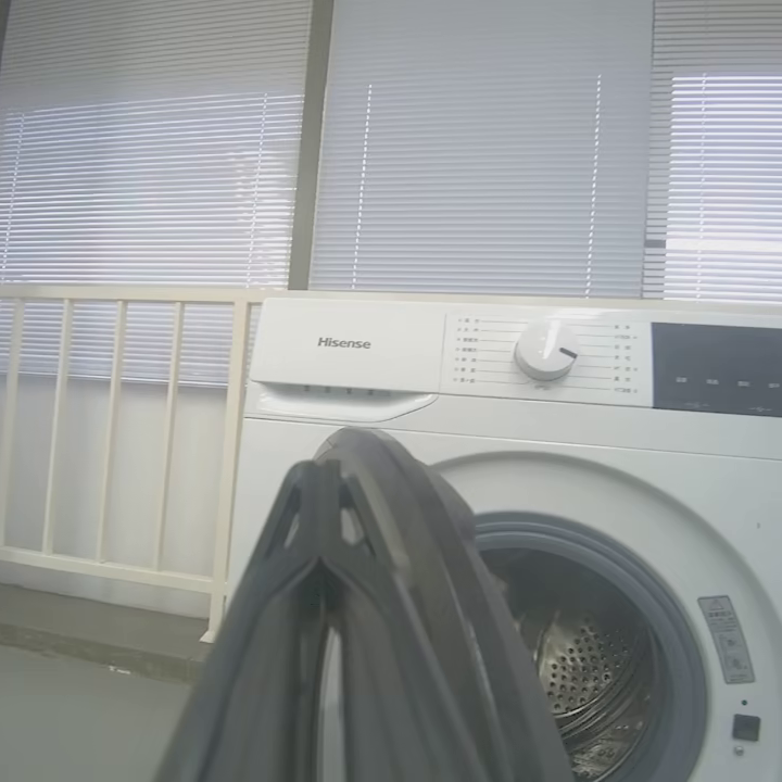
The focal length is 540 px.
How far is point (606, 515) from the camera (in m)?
0.460
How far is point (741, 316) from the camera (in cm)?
45.6
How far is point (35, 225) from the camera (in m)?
1.536
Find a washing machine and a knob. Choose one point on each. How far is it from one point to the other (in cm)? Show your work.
Washing machine: at (657, 443), depth ≈ 44.3 cm
Knob: at (546, 349), depth ≈ 46.0 cm
Gap in the image plane ≈ 11.8 cm
Depth gap = 46.0 − 44.3 = 1.7 cm
Distance = √(gap in the image plane² + depth gap²) = √(11.8² + 1.7²) = 11.9 cm
